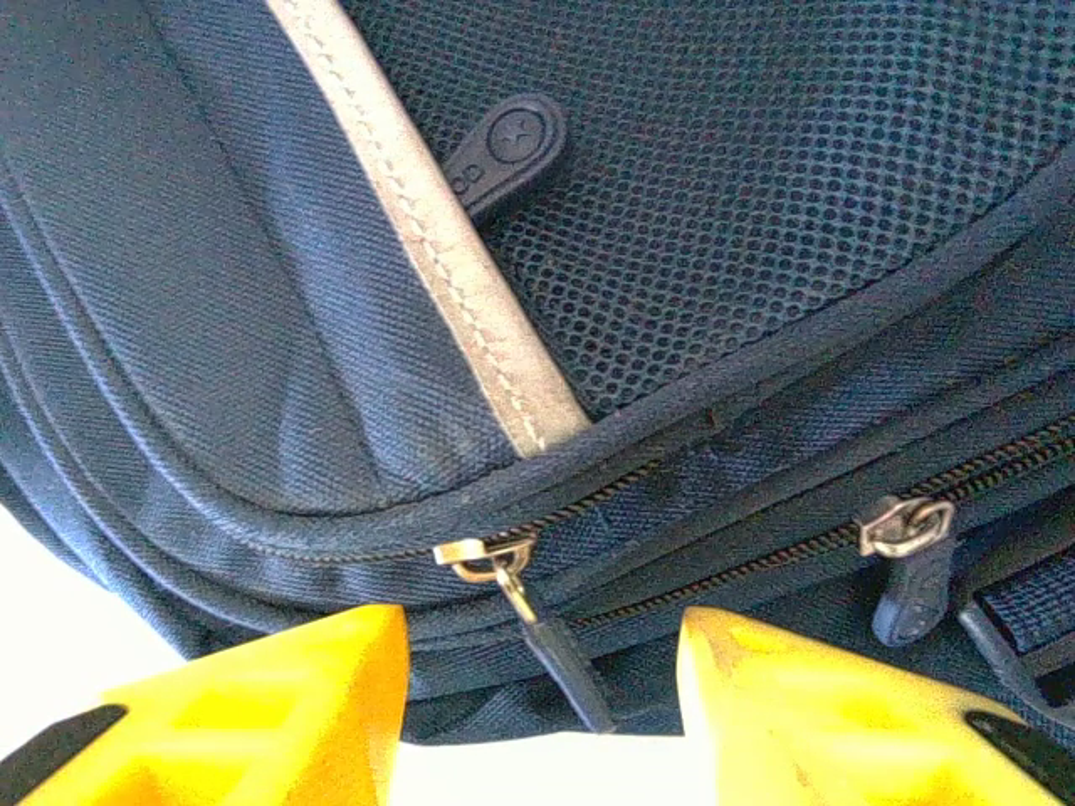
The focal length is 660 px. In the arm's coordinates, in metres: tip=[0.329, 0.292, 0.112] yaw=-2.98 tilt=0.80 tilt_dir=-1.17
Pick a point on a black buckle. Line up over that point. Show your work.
Black buckle: pixel (1038, 675)
Going straight down, the gripper lands at: (581, 632)
Offset right in the picture ≈ 0.080 m
Offset up in the picture ≈ -0.007 m
Picture right, in the arm's axes = (cos(yaw), sin(yaw)) = (cos(-2.98), sin(-2.98)) = (-0.987, -0.161)
Picture up, in the arm's axes = (-sin(yaw), cos(yaw)) = (0.161, -0.987)
Move = offset right × picture right + offset up × picture up = 0.080 × (-0.987, -0.161) + (-0.007) × (0.161, -0.987) = (-0.080, -0.006) m
Goal = tip + move = (0.329, 0.292) + (-0.080, -0.006) = (0.249, 0.286) m
Distance to move = √((-0.080)² + (-0.006)²) = 0.080 m
Lined up already (within 0.02 m)? 0.080 ≥ 0.02, so no
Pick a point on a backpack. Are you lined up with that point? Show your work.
Backpack: pixel (546, 326)
Going straight down, the gripper lands at: (581, 632)
Offset right in the picture ≈ 0.001 m
Offset up in the picture ≈ 0.046 m
Picture right, in the arm's axes = (cos(yaw), sin(yaw)) = (cos(-2.98), sin(-2.98)) = (-0.987, -0.161)
Picture up, in the arm's axes = (-sin(yaw), cos(yaw)) = (0.161, -0.987)
Move = offset right × picture right + offset up × picture up = 0.001 × (-0.987, -0.161) + 0.046 × (0.161, -0.987) = (0.006, -0.046) m
Goal = tip + move = (0.329, 0.292) + (0.006, -0.046) = (0.335, 0.246) m
Distance to move = √(0.006² + (-0.046)²) = 0.046 m
Lined up (within 0.02 m)? 0.046 ≥ 0.02, so no
